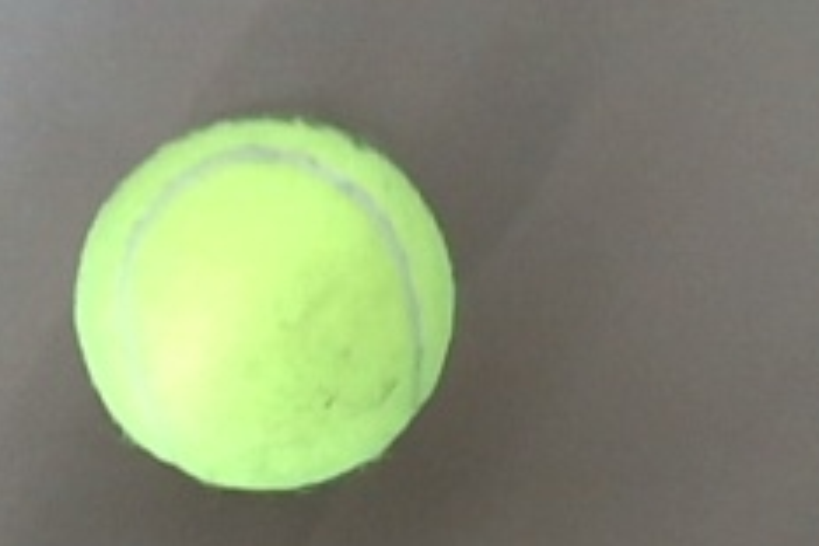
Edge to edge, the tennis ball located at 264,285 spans 6.6 cm.
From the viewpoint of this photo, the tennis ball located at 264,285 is 22.2 cm away.
